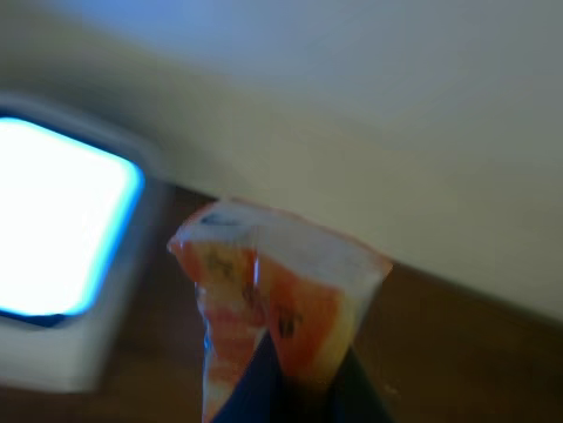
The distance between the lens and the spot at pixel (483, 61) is 15.8 cm.
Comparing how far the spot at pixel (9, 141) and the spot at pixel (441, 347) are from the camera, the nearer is the spot at pixel (9, 141).
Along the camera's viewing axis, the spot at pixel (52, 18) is 18.7 cm out.
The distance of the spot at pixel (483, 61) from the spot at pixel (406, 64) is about 3.2 cm.
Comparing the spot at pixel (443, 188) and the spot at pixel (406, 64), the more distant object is the spot at pixel (443, 188).
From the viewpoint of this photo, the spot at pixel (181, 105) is 22.0 cm away.
